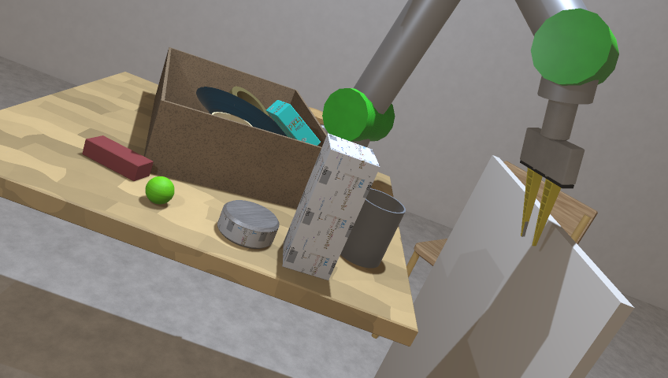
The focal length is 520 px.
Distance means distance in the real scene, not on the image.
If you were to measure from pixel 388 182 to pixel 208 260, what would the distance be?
671 millimetres

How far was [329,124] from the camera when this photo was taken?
1.040m

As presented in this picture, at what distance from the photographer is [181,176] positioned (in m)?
0.837

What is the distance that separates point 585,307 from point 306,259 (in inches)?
15.64

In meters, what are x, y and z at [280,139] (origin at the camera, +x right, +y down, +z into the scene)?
(-0.088, -0.081, 0.851)

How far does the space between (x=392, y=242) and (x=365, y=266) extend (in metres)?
0.145

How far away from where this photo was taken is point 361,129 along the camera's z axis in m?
1.001

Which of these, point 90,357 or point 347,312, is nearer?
point 347,312

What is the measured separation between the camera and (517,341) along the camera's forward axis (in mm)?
869

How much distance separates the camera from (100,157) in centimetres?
78.1

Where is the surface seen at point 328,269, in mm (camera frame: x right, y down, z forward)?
(-8, 113, 726)

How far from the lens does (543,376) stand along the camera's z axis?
0.765m

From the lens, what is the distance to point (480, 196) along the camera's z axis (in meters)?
1.272

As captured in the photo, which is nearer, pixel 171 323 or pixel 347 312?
pixel 347 312

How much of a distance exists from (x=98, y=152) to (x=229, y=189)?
208 mm

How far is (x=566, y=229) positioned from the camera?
2.046 metres

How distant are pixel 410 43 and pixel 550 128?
0.300m

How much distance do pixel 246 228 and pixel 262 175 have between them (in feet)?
0.580

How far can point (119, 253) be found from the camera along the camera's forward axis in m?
2.043

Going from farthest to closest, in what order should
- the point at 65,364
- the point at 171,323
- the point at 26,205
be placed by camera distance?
the point at 171,323 > the point at 65,364 > the point at 26,205

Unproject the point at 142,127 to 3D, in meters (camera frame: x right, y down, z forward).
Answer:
(-0.361, -0.117, 0.982)

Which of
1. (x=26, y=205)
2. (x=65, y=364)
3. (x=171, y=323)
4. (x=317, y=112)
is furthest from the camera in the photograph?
(x=171, y=323)
